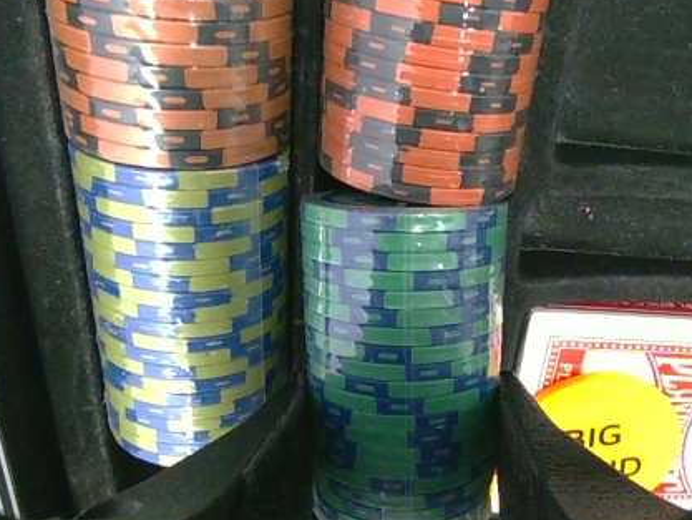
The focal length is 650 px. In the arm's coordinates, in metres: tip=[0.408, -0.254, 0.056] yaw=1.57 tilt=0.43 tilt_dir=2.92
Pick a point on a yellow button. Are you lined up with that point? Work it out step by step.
Yellow button: at (618, 416)
Spot straight below the gripper: (407, 386)
Error right in the image ≈ 0.054 m
Error up in the image ≈ -0.017 m
Image right, in the arm's axes = (cos(yaw), sin(yaw)) = (cos(1.57), sin(1.57)) = (0.001, 1.000)
Image up, in the arm's axes = (-sin(yaw), cos(yaw)) = (-1.000, 0.001)
Move = error right * image right + error up * image up = 0.054 * (0.001, 1.000) + (-0.017) * (-1.000, 0.001) = (0.017, 0.054) m
Target = tip + move = (0.408, -0.254) + (0.017, 0.054) = (0.425, -0.200) m
Length of the move = sqrt(0.017^2 + 0.054^2) = 0.057 m
Lined up (within 0.02 m)? 0.057 >= 0.02, so no
